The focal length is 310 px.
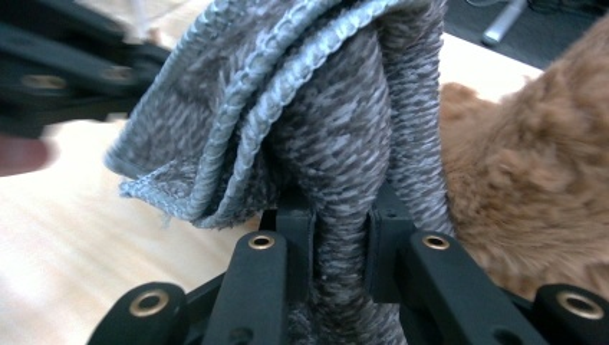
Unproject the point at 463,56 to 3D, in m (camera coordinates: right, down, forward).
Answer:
(0.176, -0.128, 0.343)

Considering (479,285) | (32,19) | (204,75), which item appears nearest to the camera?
(479,285)

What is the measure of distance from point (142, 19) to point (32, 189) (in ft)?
0.721

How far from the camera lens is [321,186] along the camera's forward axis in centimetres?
7.7

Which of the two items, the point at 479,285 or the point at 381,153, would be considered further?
the point at 381,153

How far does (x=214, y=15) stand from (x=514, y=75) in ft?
1.195

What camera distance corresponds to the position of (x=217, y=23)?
7.1cm

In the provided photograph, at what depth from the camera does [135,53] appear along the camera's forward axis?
0.451 ft

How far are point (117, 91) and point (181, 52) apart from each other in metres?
0.058

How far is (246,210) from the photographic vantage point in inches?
3.41

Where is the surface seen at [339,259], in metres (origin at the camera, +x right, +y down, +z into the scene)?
(0.010, 0.023, 0.083)

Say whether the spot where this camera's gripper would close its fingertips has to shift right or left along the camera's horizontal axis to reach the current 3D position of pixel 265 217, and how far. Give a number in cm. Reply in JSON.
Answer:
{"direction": "left", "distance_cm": 2.0}

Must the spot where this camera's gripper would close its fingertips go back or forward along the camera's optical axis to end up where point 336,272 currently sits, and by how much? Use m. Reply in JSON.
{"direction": "back", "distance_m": 0.028}

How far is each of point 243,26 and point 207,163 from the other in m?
0.033

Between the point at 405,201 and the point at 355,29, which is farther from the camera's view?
the point at 405,201

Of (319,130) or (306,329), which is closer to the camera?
(319,130)

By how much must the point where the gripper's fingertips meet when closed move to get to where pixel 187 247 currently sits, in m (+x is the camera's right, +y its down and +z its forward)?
(-0.088, 0.045, 0.099)

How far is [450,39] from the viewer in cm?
36.0

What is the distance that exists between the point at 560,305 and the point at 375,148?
1.82 inches

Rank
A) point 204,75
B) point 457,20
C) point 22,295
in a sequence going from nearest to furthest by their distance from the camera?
point 204,75
point 22,295
point 457,20

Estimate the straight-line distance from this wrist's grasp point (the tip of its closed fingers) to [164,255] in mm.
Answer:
148

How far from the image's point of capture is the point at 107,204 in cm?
22.5

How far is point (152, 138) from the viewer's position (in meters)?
0.090

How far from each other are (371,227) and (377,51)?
4.2 centimetres

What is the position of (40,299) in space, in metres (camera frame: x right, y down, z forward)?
(-0.161, 0.078, 0.190)

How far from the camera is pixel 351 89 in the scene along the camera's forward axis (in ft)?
0.225

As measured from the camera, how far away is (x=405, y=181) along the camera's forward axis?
3.74 inches
